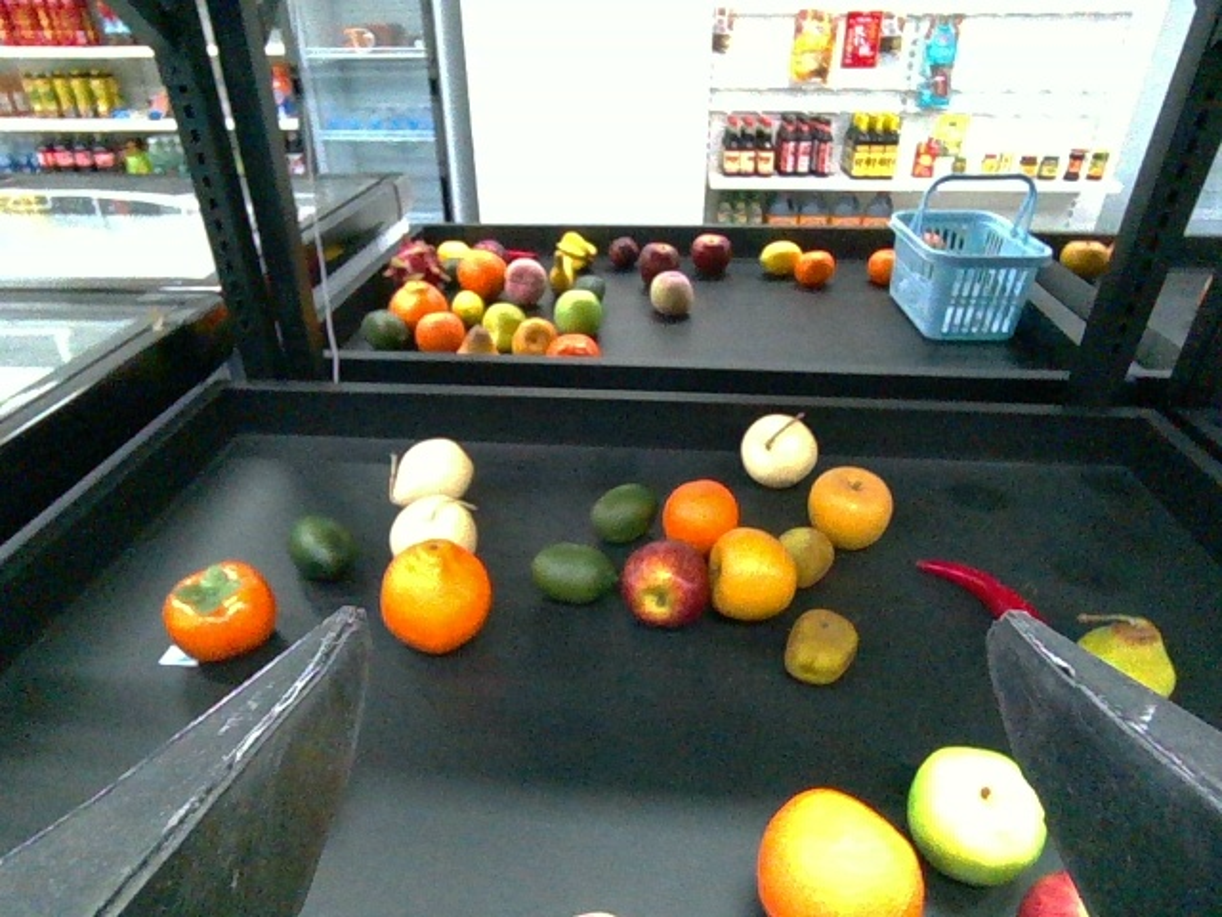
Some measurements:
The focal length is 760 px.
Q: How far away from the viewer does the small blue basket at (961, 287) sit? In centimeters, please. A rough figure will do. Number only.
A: 130
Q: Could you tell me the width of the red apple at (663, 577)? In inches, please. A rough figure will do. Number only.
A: 3
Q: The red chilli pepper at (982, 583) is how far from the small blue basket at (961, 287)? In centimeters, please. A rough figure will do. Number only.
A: 75
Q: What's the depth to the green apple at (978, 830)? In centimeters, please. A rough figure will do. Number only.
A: 47
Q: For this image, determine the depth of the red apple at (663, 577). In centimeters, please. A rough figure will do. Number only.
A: 68
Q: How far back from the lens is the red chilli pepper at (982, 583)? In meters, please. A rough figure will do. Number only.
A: 0.73
